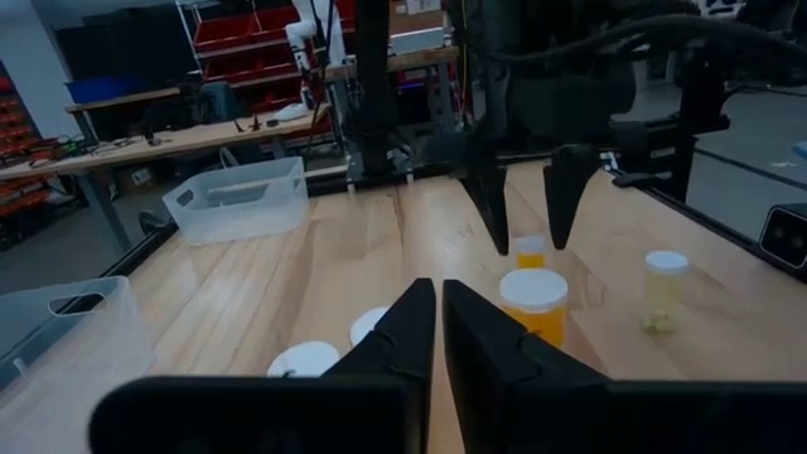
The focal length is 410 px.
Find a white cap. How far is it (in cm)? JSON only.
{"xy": [534, 289], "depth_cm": 28.6}
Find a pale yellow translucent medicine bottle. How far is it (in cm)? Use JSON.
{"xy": [665, 262], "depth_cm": 29.9}
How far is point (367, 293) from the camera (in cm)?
43.1
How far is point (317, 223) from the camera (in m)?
0.627
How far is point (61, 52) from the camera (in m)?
3.769
